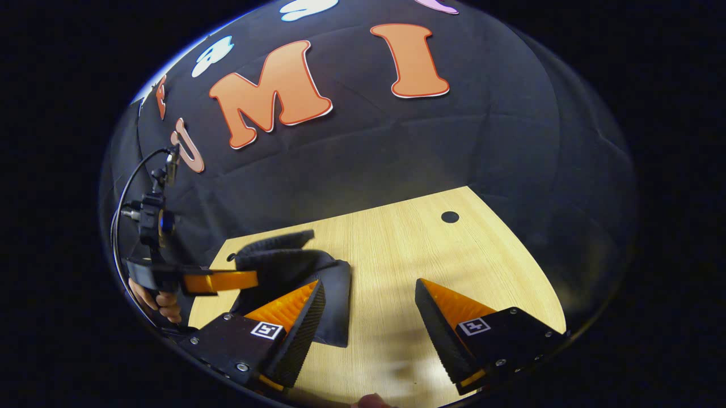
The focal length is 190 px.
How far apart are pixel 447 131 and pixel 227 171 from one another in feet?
2.49

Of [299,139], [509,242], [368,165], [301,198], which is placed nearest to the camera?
[509,242]

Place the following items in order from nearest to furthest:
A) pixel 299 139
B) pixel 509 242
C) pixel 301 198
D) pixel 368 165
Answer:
pixel 509 242, pixel 299 139, pixel 368 165, pixel 301 198

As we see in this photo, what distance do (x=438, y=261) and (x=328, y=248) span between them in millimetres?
317

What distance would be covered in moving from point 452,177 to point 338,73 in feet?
1.68

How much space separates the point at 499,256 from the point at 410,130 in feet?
1.46

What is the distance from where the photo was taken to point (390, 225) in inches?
21.87

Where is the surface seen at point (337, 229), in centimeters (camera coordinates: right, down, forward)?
(-9.2, 7.8, 60.7)

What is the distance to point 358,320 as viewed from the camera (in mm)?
311

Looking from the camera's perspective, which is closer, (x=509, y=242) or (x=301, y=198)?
(x=509, y=242)

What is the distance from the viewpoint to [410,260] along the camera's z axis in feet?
1.37

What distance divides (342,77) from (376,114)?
0.15m

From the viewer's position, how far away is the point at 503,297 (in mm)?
247

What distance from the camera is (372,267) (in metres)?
0.43

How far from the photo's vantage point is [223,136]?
42.4 cm

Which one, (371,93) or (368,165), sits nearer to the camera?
(371,93)

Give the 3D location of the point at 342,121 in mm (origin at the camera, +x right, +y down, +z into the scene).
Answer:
(-57, -260, 429)

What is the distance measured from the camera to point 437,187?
603 mm

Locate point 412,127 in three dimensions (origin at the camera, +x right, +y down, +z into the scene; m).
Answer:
(0.131, -0.256, 0.447)

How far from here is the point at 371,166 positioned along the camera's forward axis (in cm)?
53.3

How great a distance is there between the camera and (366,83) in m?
0.35

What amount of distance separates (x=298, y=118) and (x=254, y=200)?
400 millimetres

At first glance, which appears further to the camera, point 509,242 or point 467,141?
point 467,141
